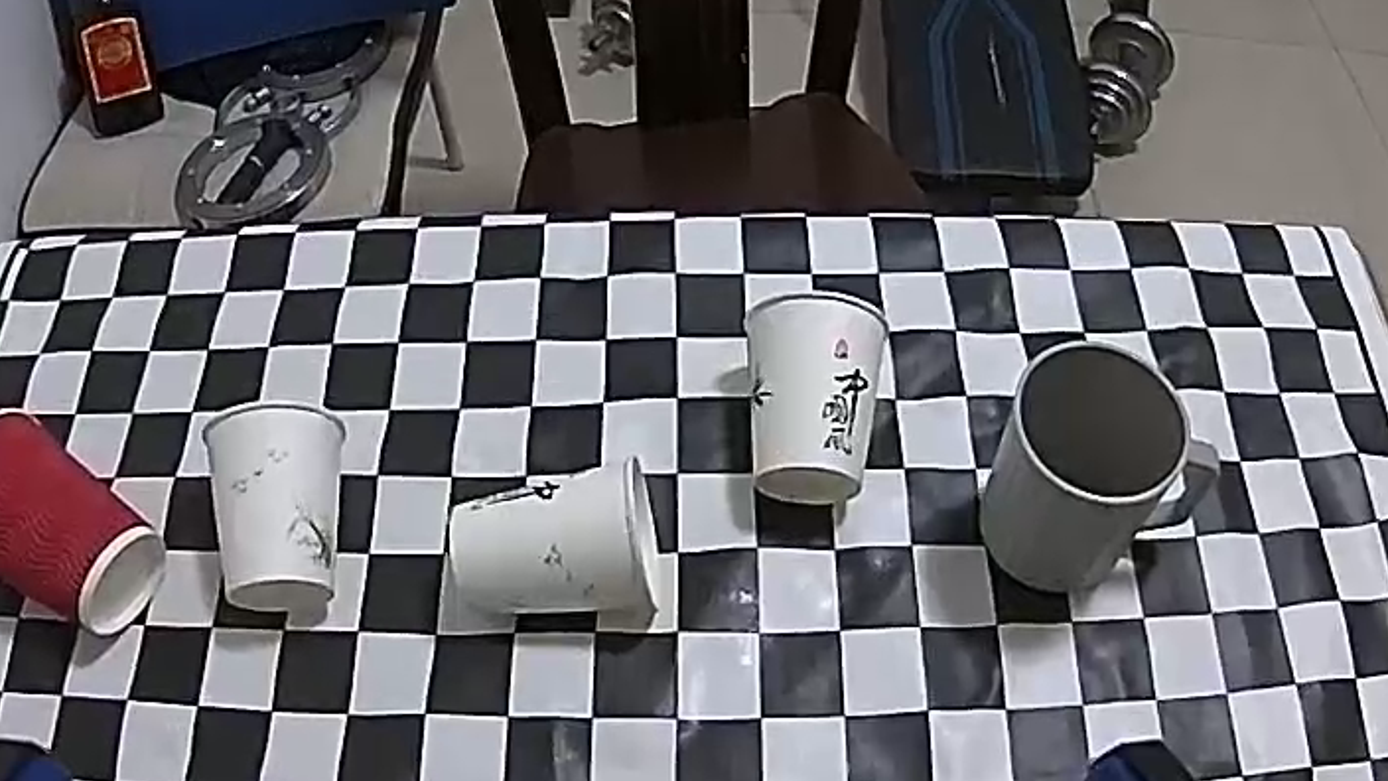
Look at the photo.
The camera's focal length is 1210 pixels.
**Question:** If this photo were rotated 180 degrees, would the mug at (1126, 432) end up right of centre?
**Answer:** No.

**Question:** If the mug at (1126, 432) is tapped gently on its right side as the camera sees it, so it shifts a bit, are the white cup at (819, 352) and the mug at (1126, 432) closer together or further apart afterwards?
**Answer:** Closer together.

